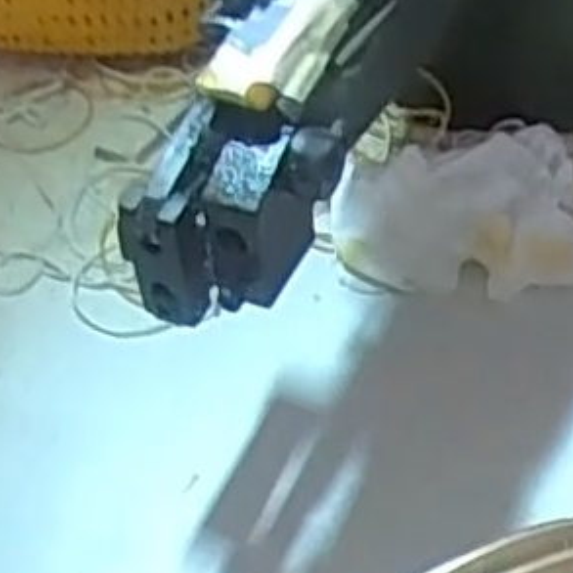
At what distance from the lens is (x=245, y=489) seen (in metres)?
0.478

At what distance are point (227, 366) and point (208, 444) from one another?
0.128 ft

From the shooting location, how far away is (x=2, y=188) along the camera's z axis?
23.43 inches

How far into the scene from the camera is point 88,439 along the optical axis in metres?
0.501

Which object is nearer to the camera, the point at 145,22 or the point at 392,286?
the point at 392,286

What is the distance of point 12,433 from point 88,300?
0.072 meters

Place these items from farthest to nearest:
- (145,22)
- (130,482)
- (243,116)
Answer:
(145,22), (130,482), (243,116)

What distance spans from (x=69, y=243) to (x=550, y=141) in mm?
232

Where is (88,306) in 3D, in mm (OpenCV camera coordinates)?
(-88, 9, 540)

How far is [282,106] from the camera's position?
0.359 meters

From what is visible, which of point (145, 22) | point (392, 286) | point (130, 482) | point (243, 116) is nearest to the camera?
point (243, 116)

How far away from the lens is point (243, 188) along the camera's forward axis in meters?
0.355

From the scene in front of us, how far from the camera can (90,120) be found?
0.628 metres

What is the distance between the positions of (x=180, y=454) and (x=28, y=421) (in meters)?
0.066

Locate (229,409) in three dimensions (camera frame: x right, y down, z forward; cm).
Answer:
(-2.4, 5.1, 50.7)

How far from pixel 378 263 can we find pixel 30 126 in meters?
0.203

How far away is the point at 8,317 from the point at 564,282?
9.68 inches

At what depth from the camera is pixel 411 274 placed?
0.543m

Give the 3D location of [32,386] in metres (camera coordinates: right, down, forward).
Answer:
(-0.108, 0.042, 0.518)

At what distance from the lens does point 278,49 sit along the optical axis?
0.365 metres

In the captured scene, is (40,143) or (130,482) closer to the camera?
(130,482)

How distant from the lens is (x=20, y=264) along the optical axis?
563 mm
